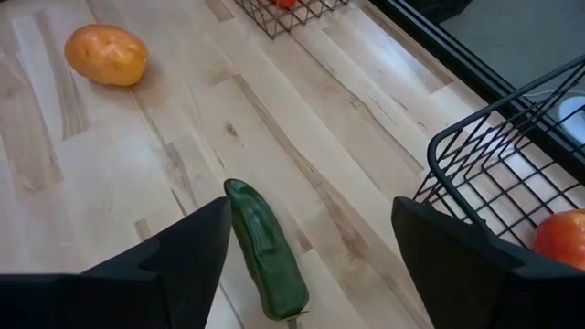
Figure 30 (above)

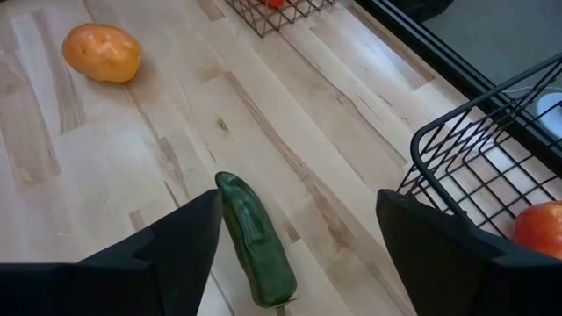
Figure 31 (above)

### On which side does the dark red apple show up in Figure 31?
right

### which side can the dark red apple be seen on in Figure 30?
right

